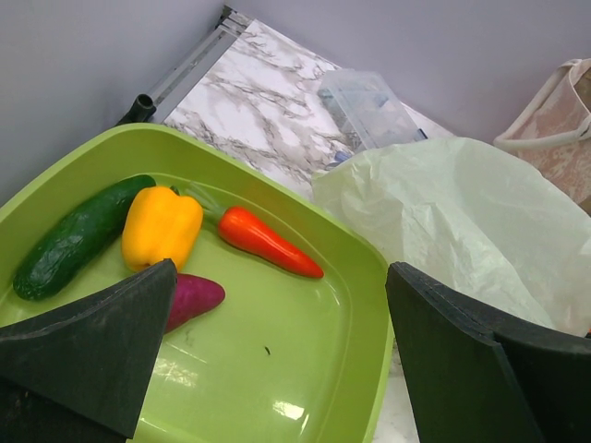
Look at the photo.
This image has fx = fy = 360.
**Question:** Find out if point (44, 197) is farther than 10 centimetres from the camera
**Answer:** yes

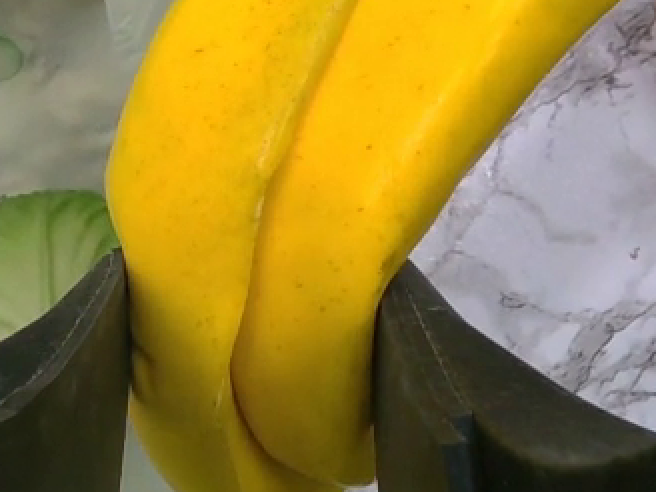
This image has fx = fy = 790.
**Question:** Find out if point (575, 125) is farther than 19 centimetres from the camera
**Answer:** yes

